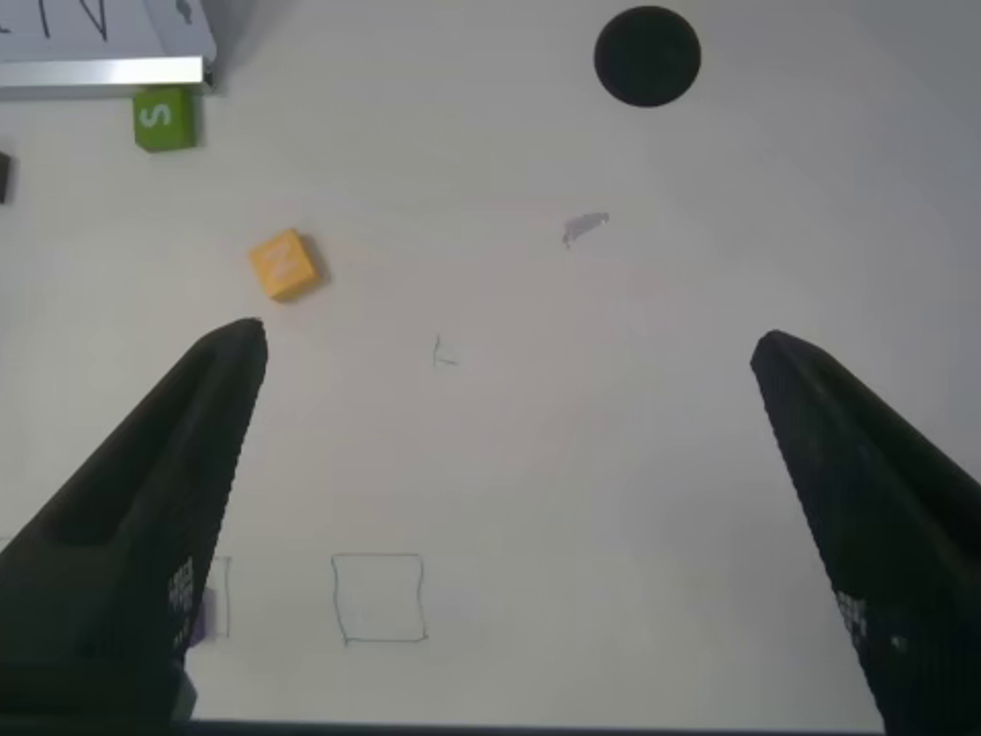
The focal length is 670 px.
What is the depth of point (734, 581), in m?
0.352
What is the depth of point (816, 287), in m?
0.358
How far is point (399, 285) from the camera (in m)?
0.373
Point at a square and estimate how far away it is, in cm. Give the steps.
Pixel: (377, 579)
Edges: (378, 555), (380, 641)
Size in the image = sqrt((380 - 378)^2 + (641 - 555)^2) = 86 px
Real size: about 4.7 cm
Depth = focal length * real size / size in the image = 670 * 4.7 / 86 = 36.6 cm
